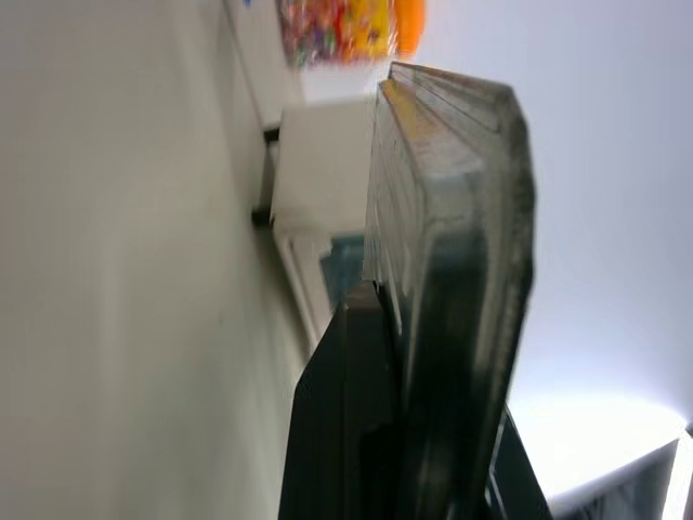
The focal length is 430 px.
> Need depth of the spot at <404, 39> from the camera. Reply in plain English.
It's 52.9 centimetres away.
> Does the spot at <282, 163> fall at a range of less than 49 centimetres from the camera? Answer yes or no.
yes
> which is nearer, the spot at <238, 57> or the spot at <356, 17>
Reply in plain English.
That's the spot at <238, 57>.
